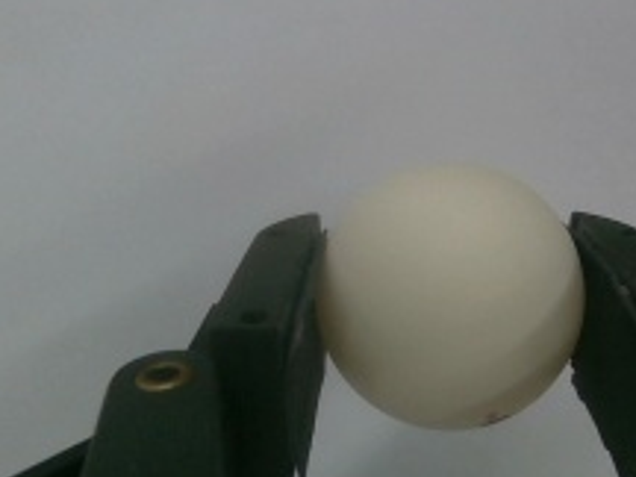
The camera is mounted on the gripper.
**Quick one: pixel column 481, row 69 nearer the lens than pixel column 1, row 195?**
no

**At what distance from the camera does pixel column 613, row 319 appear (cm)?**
In this image, the depth of pixel column 613, row 319 is roughly 7.0 centimetres.

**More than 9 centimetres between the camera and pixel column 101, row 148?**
yes

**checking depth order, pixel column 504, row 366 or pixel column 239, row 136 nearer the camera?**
Of pixel column 504, row 366 and pixel column 239, row 136, the lower depth value goes to pixel column 504, row 366.

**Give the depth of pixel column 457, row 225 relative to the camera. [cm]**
In camera coordinates, pixel column 457, row 225 has a depth of 7.2 centimetres.

